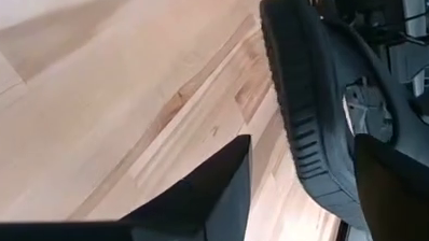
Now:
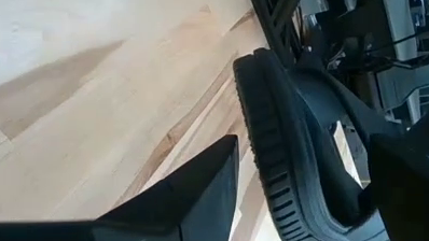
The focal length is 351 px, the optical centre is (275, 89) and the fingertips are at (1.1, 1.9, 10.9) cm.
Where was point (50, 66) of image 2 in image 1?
[64, 10]
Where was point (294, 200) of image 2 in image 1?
[318, 141]
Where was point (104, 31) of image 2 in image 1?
out of view
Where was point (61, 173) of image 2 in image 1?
[74, 121]
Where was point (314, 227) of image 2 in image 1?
[333, 167]
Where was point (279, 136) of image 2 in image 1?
[309, 78]
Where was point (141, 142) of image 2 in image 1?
[152, 97]
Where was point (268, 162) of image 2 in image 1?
[295, 106]
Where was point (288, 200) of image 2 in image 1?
[312, 141]
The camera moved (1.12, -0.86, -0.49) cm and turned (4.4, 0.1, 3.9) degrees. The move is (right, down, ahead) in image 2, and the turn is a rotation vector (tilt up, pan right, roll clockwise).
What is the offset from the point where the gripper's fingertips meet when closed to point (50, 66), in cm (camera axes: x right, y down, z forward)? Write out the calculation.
Match in image 1: (64, 10)
Lens distortion: small
With the camera's turn undone = (64, 10) rotated by (-4.4, -0.1, -3.9) degrees = (62, 52)
Disparity in y = 52 − 66 = -14 px
Pixels from centre = 52 − 89 = -37 px
Depth = (focal length × move down − pixels from centre × move ahead) ÷ disparity = (351 × (-0.86) − (-37) × (-0.49)) ÷ (-14) = (-301.86 − 18.13) ÷ (-14) = -319.99 ÷ (-14) = 22.9 cm
Right of the camera ≈ -14.9 cm
Down from the camera ≈ -1.5 cm
From the fingertips = (right, down, depth) − fingertips = (-14.9, -1.5, 22.9) − (1.1, 1.9, 10.9) = (-16.0, -3.4, 12.0) cm
Between the fingers? no
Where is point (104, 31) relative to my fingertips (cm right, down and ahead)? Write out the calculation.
Match in image 1: out of view, so can't triangulate
Estimated depth ≈ 27.3 cm
Right of the camera = (x − centre x) × depth ÷ focal length = (104 − 275) × 27.3 ÷ 351 = -13.3 cm
Down from the camera = (y − centre y) × depth ÷ focal length = (31 − 89) × 27.3 ÷ 351 = -4.5 cm
From the fingertips = (right, down, depth) − fingertips = (-13.3, -4.5, 27.3) − (1.1, 1.9, 10.9) = (-14.4, -6.4, 16.4) cm
Between the fingers? no
